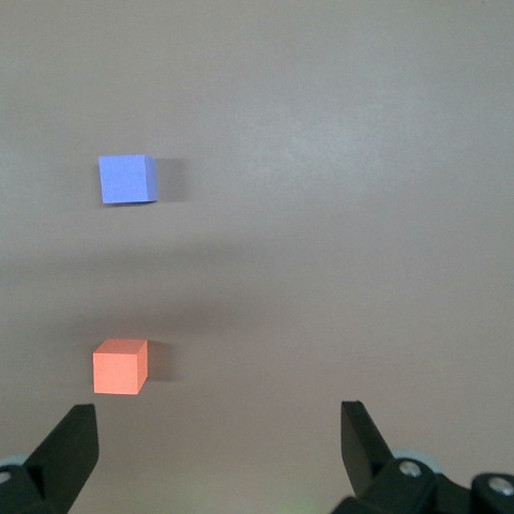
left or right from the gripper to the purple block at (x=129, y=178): left
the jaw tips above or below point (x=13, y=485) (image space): above
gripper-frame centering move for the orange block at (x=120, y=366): left: 16.1 cm, down: 13.7 cm
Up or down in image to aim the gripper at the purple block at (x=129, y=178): up
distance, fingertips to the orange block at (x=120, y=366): 45.0 cm
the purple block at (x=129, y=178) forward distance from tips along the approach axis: 38.4 cm
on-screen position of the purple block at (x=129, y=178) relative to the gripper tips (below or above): above
